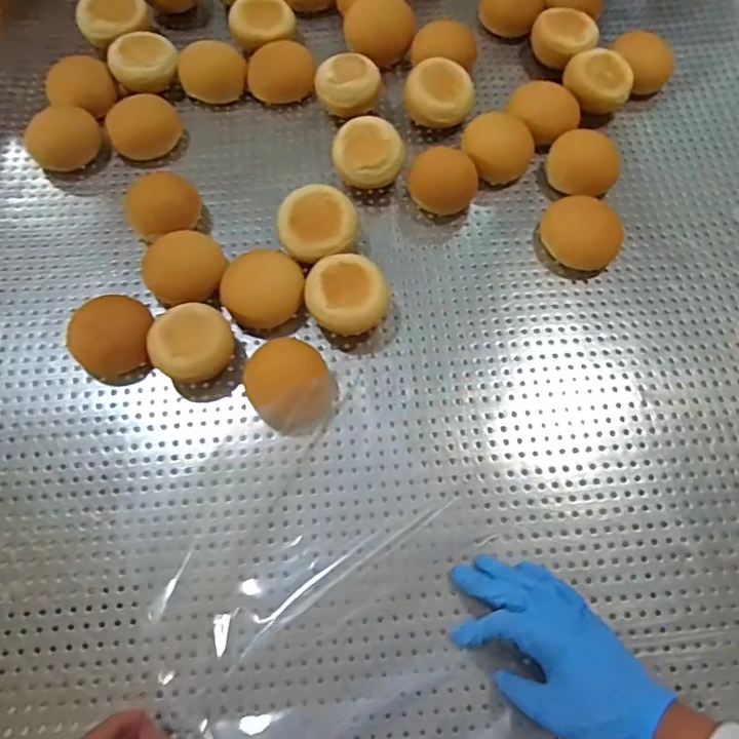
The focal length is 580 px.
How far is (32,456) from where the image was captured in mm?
552

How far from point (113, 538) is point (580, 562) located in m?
0.414

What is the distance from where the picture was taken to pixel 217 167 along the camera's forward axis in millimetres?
693

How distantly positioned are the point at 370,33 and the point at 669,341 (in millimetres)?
515

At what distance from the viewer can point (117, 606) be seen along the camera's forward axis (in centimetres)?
50.1

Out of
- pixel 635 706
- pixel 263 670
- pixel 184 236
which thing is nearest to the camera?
pixel 635 706

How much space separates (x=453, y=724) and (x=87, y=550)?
13.53 inches

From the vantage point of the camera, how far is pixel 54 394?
0.578 m

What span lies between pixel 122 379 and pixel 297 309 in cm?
18.9

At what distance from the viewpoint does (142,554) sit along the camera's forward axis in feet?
1.698

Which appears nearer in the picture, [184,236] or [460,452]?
[460,452]

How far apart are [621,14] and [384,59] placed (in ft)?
1.186

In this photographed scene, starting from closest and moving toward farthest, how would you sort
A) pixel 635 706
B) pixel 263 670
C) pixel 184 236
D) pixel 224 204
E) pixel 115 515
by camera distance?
pixel 635 706, pixel 263 670, pixel 115 515, pixel 184 236, pixel 224 204

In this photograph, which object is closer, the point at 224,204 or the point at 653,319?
the point at 653,319

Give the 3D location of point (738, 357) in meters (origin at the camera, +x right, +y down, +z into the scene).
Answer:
(0.376, -0.012, 0.595)

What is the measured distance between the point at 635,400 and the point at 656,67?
1.454ft

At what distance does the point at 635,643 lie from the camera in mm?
484

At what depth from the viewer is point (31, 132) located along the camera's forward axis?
0.679 metres

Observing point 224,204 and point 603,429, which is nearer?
point 603,429

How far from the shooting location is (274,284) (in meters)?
0.610

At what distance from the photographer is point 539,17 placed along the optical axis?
0.734 meters

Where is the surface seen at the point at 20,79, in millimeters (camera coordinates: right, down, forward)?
(-440, -365, 736)

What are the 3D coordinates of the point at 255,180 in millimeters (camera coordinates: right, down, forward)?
(-135, -223, 687)
